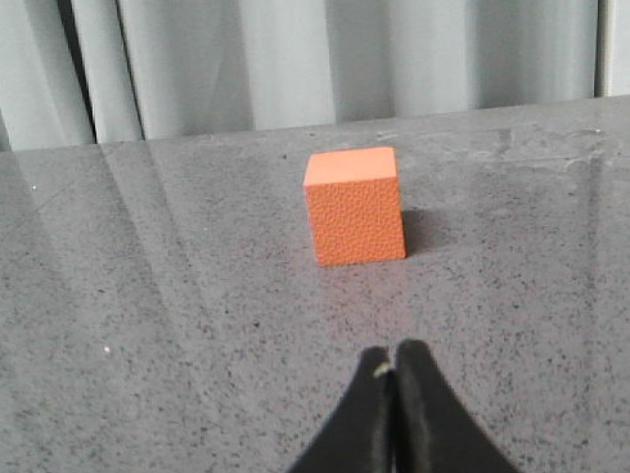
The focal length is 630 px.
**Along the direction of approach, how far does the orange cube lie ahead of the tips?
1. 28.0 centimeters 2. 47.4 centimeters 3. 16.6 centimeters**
1

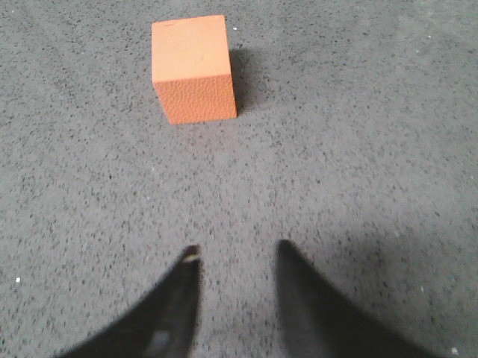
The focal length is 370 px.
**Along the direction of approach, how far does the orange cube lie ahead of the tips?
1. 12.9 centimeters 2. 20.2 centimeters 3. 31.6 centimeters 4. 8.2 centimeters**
2

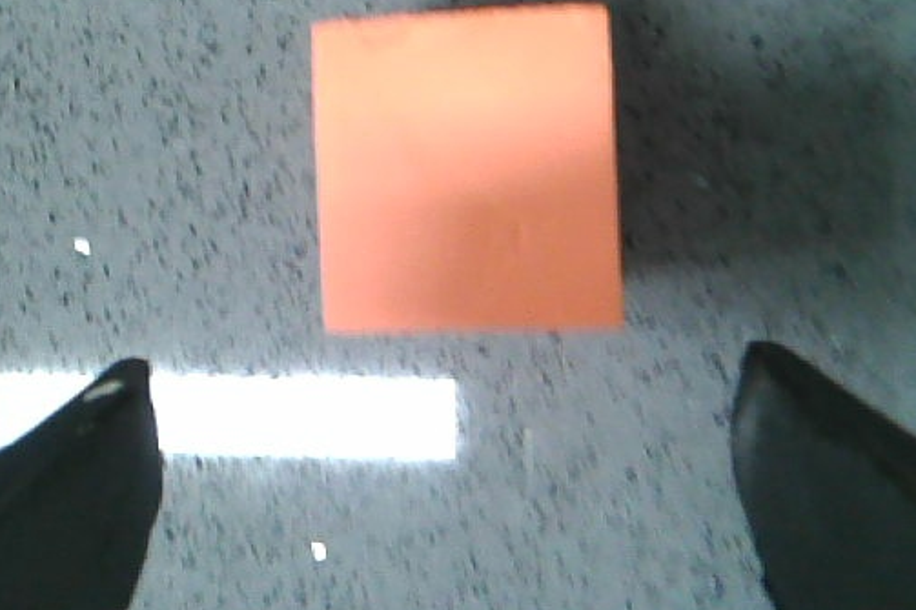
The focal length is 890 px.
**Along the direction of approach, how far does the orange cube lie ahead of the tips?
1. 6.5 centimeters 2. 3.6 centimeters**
1

